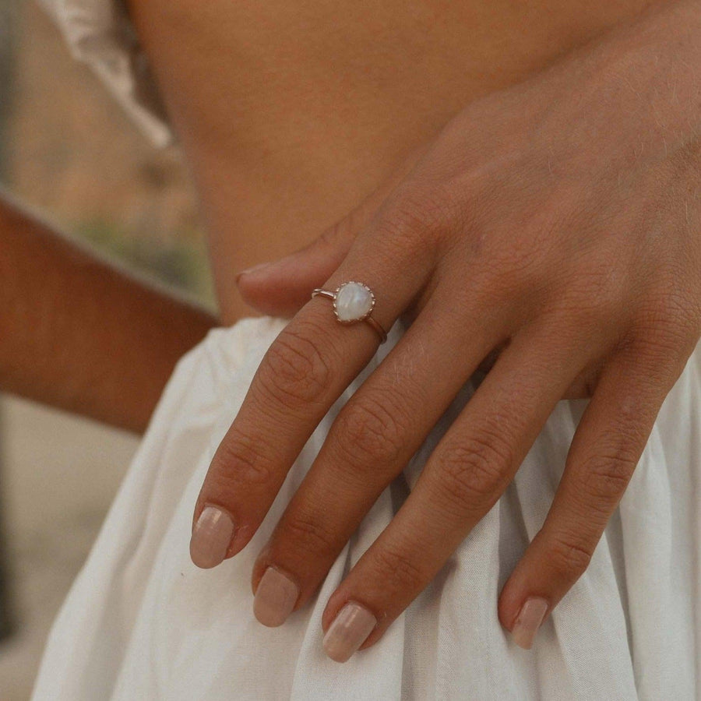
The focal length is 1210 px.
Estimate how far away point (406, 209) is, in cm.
28.7
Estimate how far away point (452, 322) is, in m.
0.279
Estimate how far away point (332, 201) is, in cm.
34.9
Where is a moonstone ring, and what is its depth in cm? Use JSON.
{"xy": [353, 304], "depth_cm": 28.0}
